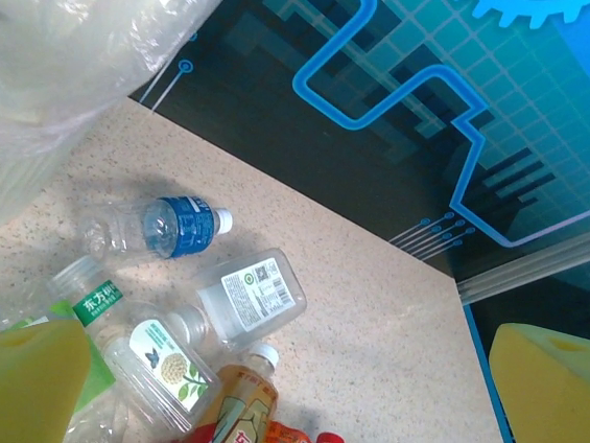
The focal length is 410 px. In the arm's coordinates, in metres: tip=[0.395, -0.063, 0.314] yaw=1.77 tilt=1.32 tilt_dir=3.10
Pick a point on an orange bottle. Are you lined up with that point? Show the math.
Orange bottle: at (237, 418)
Where the gripper would land if it went straight down: below the picture
Gap right in the picture ≈ 0.155 m
Gap up in the picture ≈ 0.053 m
Picture right, in the arm's axes = (cos(yaw), sin(yaw)) = (cos(1.77), sin(1.77)) = (-0.198, 0.980)
Picture up, in the arm's axes = (-sin(yaw), cos(yaw)) = (-0.980, -0.198)
Move = gap right * picture right + gap up * picture up = 0.155 * (-0.198, 0.980) + 0.053 * (-0.980, -0.198) = (-0.083, 0.141) m
New position = tip + move = (0.395, -0.063) + (-0.083, 0.141) = (0.312, 0.078) m
Distance to move = sqrt((-0.083)^2 + 0.141^2) = 0.164 m
Lined up (within 0.02 m)? 0.164 >= 0.02, so no
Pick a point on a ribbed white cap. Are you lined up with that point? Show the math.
Ribbed white cap: at (263, 350)
Where the gripper would land if it went straight down: below the picture
Gap right in the picture ≈ 0.192 m
Gap up in the picture ≈ 0.126 m
Picture right, in the arm's axes = (cos(yaw), sin(yaw)) = (cos(1.77), sin(1.77)) = (-0.198, 0.980)
Picture up, in the arm's axes = (-sin(yaw), cos(yaw)) = (-0.980, -0.198)
Move = gap right * picture right + gap up * picture up = 0.192 * (-0.198, 0.980) + 0.126 * (-0.980, -0.198) = (-0.161, 0.163) m
New position = tip + move = (0.395, -0.063) + (-0.161, 0.163) = (0.234, 0.100) m
Distance to move = sqrt((-0.161)^2 + 0.163^2) = 0.229 m
Lined up (within 0.02 m)? 0.229 >= 0.02, so no
